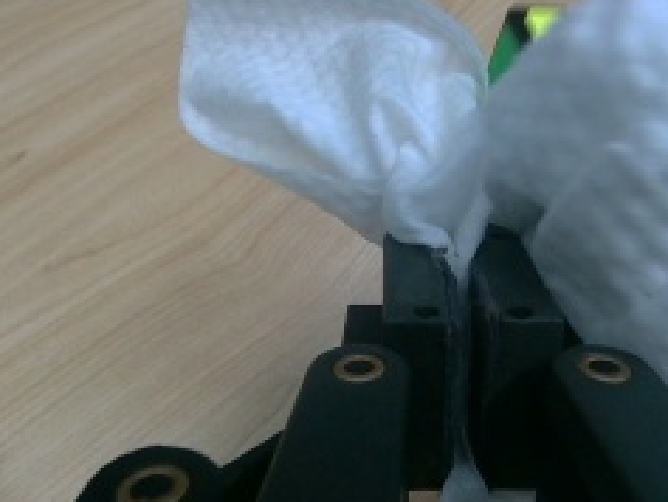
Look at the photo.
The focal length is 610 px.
Prompt: distance from camera to the crumpled white wipe located at (328, 94)? No need to be exact.
Response: The crumpled white wipe located at (328, 94) appears at a camera distance of 12 cm.

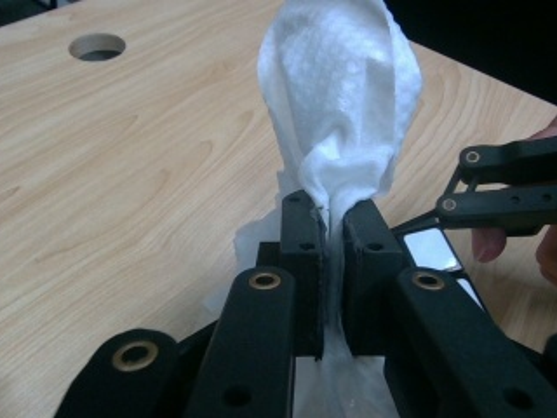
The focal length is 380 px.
Prompt: distance from camera to pixel (352, 234)? No need to be exact.
Response: Pixel (352, 234) appears at a camera distance of 8 cm.

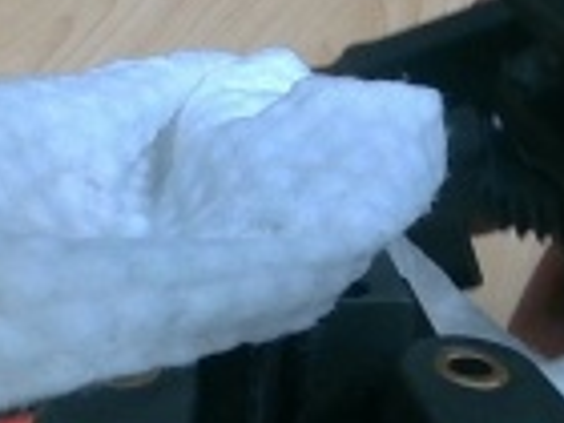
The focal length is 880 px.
Prompt: distance from camera to pixel (360, 70)? No need to be exact.
Response: Pixel (360, 70) appears at a camera distance of 16 cm.

